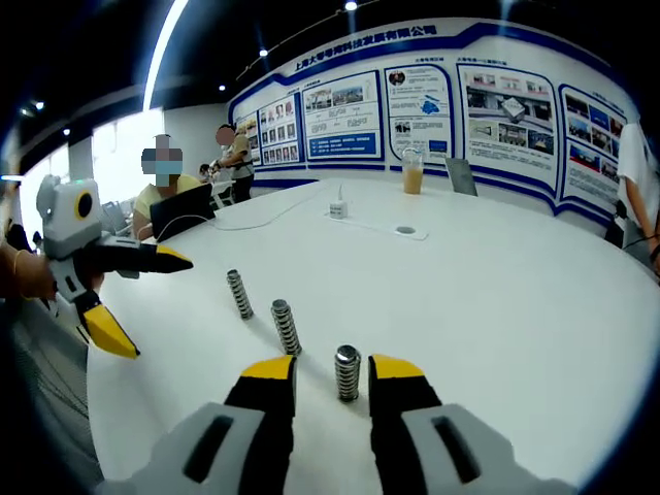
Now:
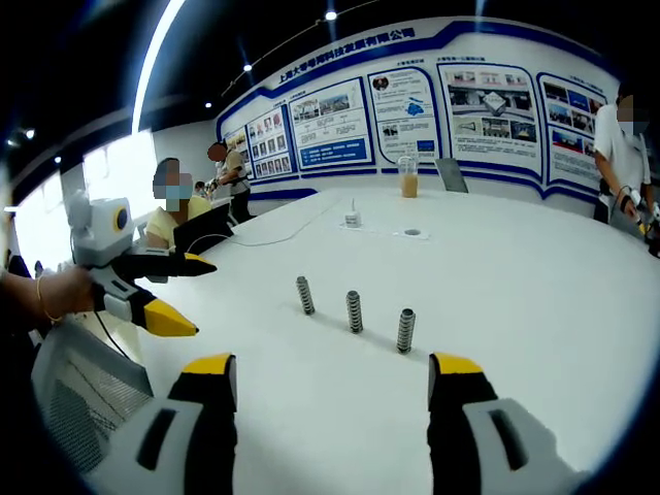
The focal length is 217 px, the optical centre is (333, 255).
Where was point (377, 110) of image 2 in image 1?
[391, 105]
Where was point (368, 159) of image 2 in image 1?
[377, 154]
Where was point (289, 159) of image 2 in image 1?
[297, 148]
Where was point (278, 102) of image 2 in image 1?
[292, 90]
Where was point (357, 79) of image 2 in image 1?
[373, 73]
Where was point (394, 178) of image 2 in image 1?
[400, 175]
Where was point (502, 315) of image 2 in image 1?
[506, 357]
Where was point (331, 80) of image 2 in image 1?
[347, 72]
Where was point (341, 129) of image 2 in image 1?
[353, 121]
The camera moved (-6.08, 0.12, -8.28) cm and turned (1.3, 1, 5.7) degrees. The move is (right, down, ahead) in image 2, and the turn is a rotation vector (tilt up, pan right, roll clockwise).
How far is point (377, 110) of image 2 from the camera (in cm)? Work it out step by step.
Match in image 1: (391, 105)
Lens distortion: too large to triangulate
Estimated depth ≈ 189.8 cm
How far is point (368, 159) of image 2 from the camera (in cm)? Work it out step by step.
Match in image 1: (377, 154)
Lens distortion: too large to triangulate
Estimated depth ≈ 226.8 cm
